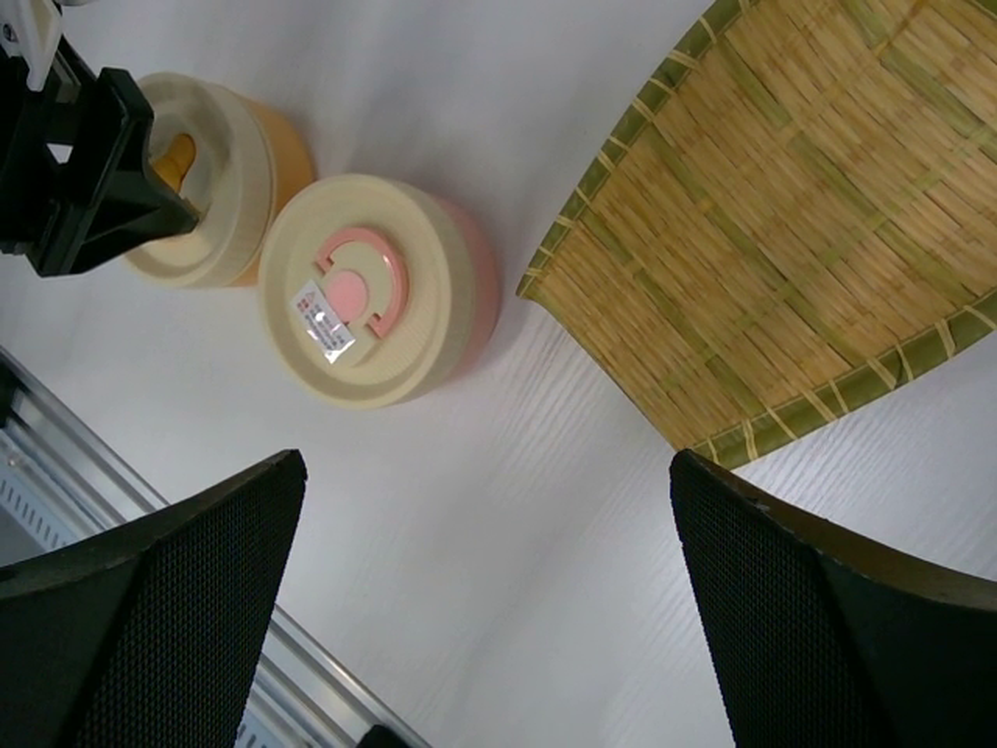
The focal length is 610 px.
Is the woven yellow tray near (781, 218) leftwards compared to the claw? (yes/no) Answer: No.
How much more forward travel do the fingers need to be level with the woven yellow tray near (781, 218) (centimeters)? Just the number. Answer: 15.0
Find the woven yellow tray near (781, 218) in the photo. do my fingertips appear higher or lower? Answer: Lower.
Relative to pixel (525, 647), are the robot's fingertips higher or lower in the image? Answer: Higher.
